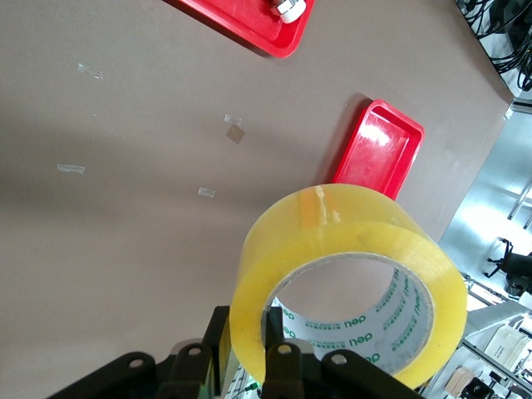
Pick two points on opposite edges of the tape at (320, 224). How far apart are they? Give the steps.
Actual size ≈ 9.5 cm
Edges: (237, 280), (465, 289)
Apparent size = √((465 − 237)² + (289 − 280)²) = 228 px
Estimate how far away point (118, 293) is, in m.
0.547
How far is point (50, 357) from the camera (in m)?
0.524
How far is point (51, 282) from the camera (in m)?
0.475
